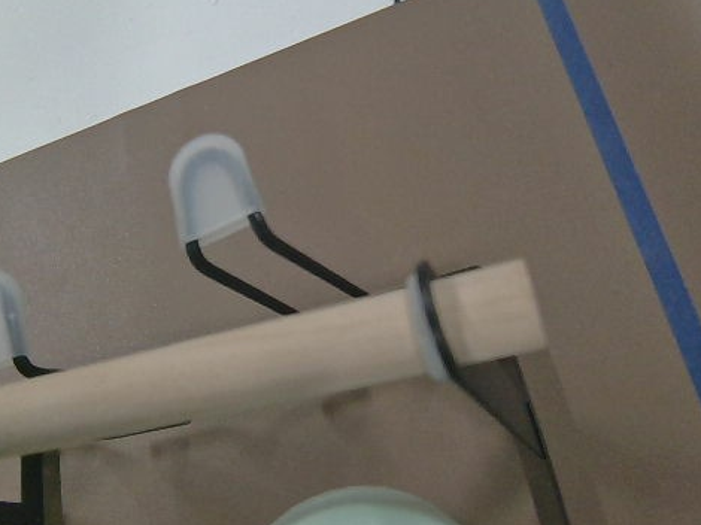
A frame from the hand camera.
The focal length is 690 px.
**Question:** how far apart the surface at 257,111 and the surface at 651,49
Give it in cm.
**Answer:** 18.5 cm

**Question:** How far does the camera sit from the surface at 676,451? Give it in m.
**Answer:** 0.253 m

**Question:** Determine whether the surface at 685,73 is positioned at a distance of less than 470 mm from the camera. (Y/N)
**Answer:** Y

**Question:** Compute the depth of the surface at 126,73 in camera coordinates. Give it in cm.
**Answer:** 54.4 cm

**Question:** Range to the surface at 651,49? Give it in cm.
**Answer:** 30.3 cm

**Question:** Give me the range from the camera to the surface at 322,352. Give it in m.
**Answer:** 0.114 m

